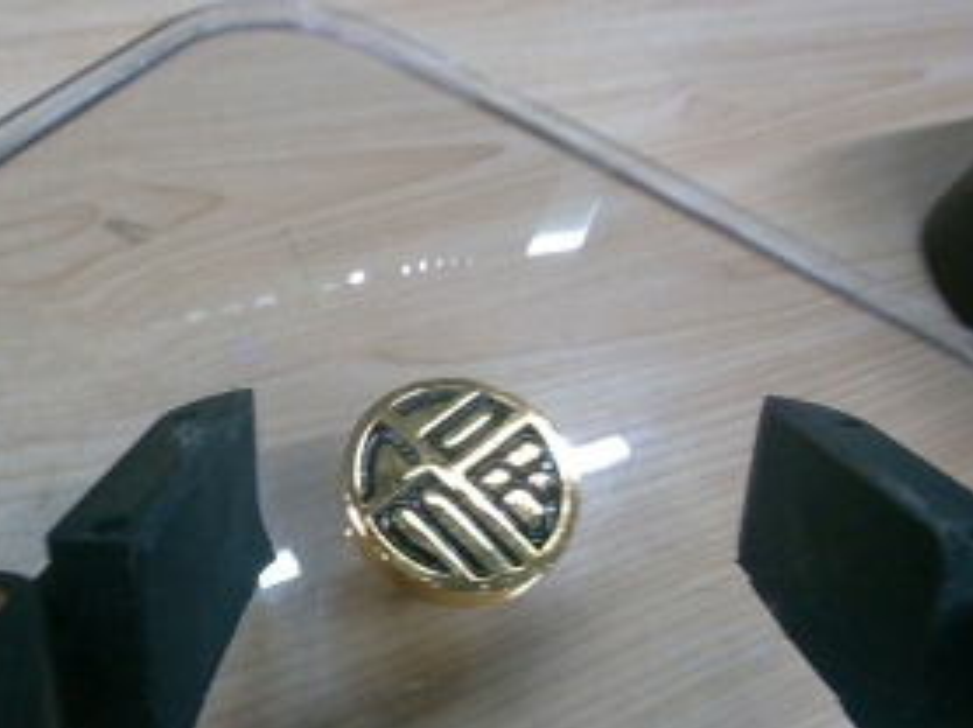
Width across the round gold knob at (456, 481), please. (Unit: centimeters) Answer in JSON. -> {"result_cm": 3.2}
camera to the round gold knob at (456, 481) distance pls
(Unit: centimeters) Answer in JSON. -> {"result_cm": 10.3}
